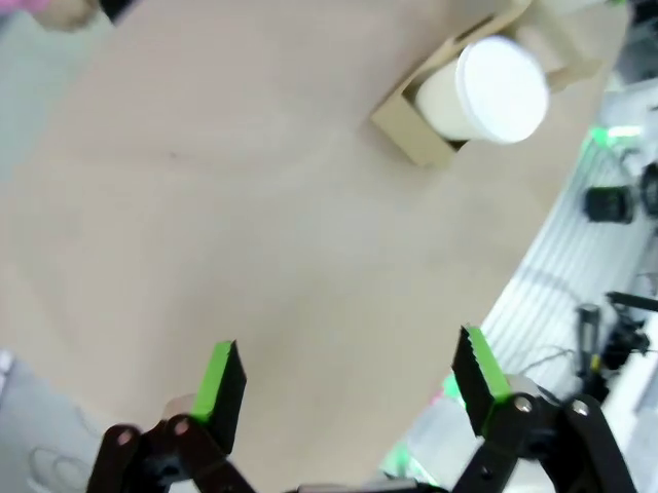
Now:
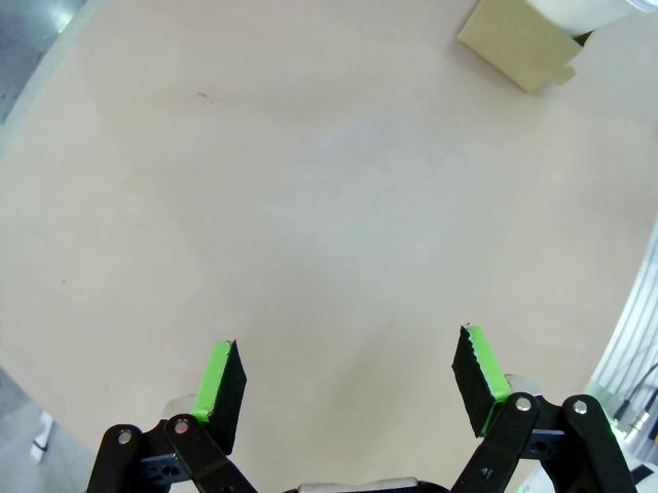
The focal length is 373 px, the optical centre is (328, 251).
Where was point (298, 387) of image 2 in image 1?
hidden
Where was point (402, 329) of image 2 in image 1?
[301, 330]
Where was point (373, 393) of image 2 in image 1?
[280, 371]
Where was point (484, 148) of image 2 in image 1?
[374, 209]
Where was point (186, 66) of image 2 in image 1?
[160, 125]
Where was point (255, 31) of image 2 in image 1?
[215, 101]
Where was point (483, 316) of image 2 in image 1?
[359, 325]
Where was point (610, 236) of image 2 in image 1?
[469, 275]
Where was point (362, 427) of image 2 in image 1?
[272, 393]
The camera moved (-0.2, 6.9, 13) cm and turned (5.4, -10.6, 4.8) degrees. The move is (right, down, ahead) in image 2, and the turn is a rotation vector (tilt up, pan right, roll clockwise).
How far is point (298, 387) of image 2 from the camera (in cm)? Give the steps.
Match in image 1: hidden, so can't triangulate
Depth ≈ 27.4 cm
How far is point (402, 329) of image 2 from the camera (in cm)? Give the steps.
Match in image 1: (301, 330)
Lens distortion: small
With the camera's turn undone = (301, 330) rotated by (-5.4, 10.6, -4.8) degrees = (379, 367)
Shift in y = 367 − 329 = 38 px
Pixels from centre = 367 − 251 = 116 px
Depth = (focal length × move down − pixels from centre × move ahead) / shift = (373 × 6.9 − 116 × 13) / 38 = (2573.7 − 1508) / 38 = 1065.7 / 38 = 28.0 cm
